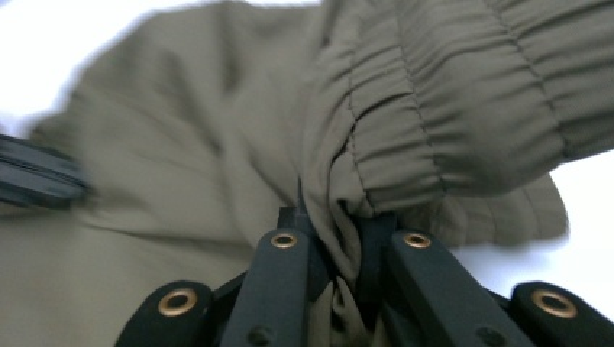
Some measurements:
camera depth of the spot at <167, 307> (cm) = 5.6
camera depth of the spot at <44, 45> (cm) = 24.4
camera depth of the spot at <565, 166> (cm) = 16.5
camera depth of the spot at <403, 239> (cm) = 7.3
camera depth of the spot at <608, 227> (cm) = 14.8
